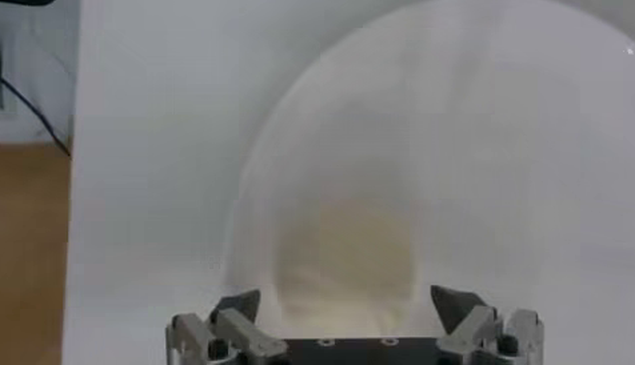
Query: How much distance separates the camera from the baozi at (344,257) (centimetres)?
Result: 26 centimetres
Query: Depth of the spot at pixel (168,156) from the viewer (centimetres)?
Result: 25 centimetres
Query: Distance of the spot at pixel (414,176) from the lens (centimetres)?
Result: 26 centimetres
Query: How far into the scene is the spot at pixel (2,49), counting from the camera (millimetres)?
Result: 731 millimetres
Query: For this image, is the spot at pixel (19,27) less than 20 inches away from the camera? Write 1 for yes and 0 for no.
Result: 0
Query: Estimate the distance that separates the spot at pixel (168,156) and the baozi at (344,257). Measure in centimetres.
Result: 12 centimetres
